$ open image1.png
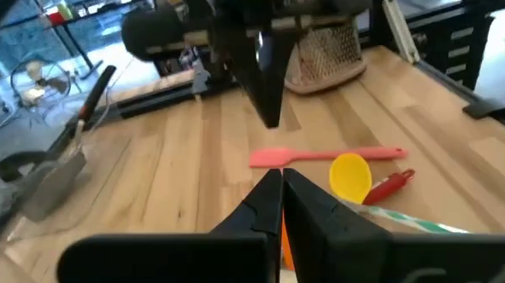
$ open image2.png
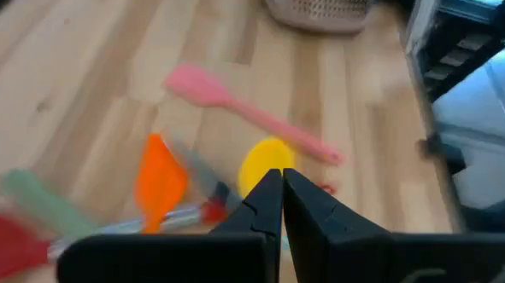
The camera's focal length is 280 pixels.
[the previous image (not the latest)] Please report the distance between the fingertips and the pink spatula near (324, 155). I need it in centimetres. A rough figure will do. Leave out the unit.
28
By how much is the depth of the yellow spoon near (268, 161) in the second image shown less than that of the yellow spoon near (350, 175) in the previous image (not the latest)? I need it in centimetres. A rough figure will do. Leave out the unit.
6
